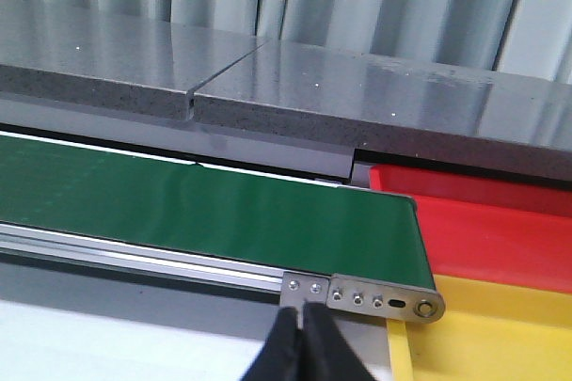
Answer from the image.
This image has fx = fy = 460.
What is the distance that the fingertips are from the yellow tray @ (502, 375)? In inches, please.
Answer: 11.5
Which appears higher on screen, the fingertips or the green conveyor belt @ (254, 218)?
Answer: The green conveyor belt @ (254, 218)
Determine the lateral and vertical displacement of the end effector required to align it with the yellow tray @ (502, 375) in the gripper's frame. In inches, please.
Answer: 5.9 right and 6.5 down
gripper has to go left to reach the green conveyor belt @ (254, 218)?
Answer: Yes
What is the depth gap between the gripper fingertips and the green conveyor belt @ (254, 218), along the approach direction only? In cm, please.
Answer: 25.8
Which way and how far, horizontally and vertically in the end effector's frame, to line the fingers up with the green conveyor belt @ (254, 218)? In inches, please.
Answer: 1.6 left and 2.6 down
